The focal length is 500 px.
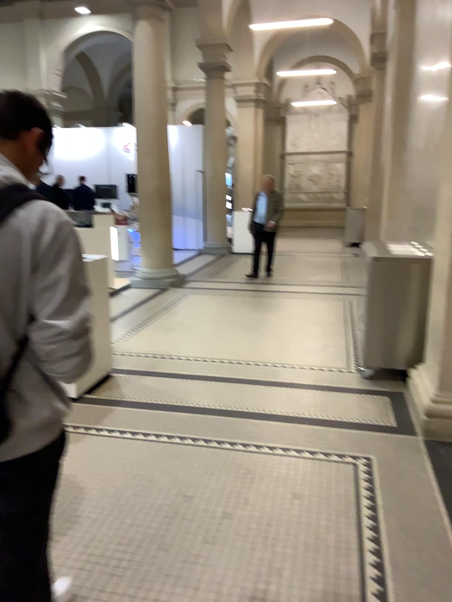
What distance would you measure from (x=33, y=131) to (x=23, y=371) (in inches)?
22.5

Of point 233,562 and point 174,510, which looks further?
point 174,510

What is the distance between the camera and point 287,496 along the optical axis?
2.53m

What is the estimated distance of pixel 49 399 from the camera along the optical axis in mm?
1151

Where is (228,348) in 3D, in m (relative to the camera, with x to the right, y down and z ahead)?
(0.01, 0.48, 4.88)

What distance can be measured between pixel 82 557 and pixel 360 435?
180 centimetres

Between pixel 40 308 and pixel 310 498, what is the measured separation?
196 centimetres

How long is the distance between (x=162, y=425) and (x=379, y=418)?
1458 mm

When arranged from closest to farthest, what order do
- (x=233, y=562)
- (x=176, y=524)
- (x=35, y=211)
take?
1. (x=35, y=211)
2. (x=233, y=562)
3. (x=176, y=524)

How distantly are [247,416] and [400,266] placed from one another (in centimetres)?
161

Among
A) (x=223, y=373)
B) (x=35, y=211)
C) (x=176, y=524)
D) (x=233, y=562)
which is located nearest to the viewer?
(x=35, y=211)

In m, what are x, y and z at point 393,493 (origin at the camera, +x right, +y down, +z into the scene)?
(0.84, 0.99, 2.55)

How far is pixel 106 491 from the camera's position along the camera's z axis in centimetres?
257

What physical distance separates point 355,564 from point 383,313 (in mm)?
2167

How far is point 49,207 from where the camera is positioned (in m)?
1.04

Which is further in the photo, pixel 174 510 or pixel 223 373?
pixel 223 373

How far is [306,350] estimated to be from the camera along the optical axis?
4801 mm

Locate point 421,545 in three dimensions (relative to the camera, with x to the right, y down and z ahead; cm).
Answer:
(85, 107, 218)

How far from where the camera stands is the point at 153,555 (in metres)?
2.13

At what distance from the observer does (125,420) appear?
336 centimetres

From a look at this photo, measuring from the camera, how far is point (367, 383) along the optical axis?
13.2 feet

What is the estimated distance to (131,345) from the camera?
4.94 metres
